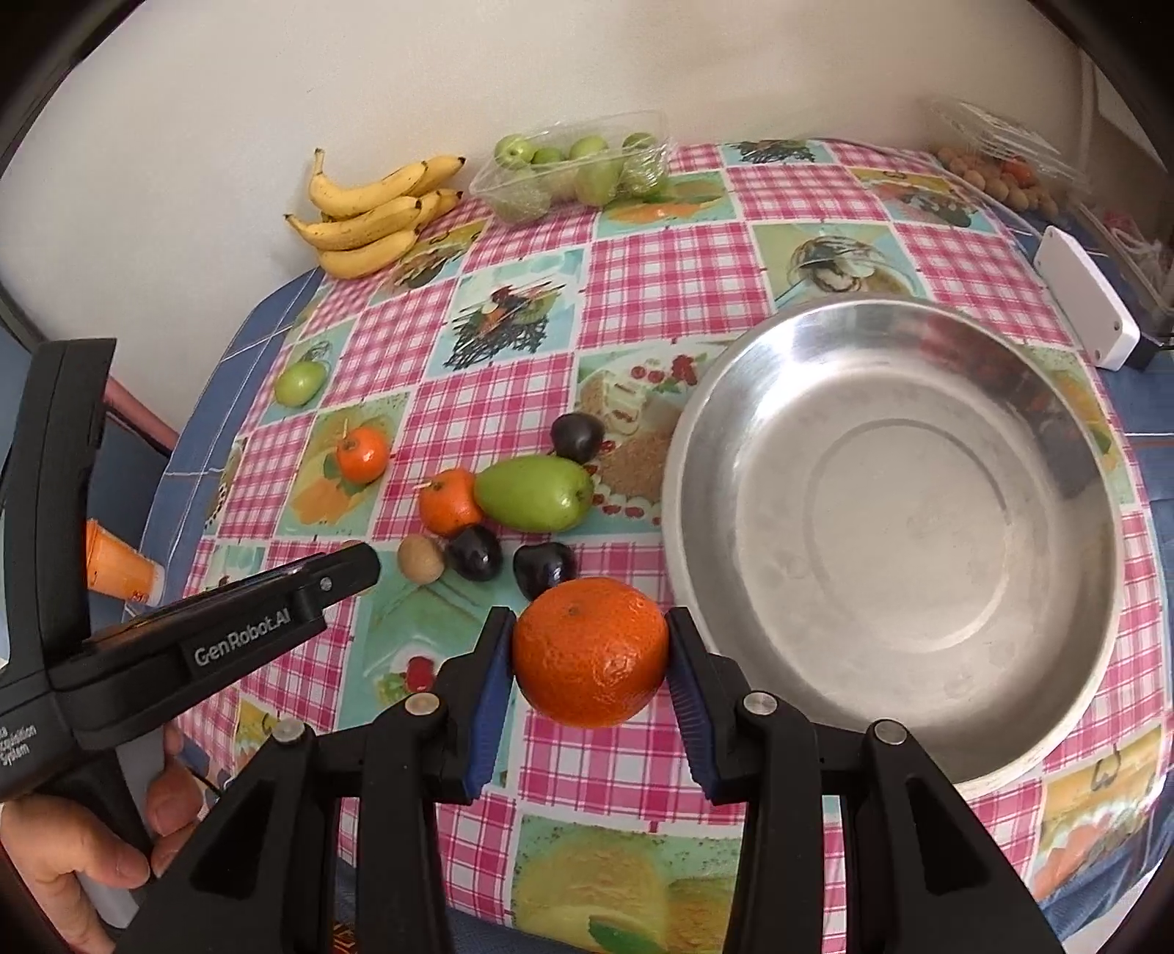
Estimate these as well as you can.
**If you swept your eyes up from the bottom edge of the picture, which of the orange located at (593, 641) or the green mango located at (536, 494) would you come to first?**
The orange

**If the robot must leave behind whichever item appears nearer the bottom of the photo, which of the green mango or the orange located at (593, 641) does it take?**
The green mango

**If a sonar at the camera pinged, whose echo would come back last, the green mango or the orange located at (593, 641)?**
The green mango

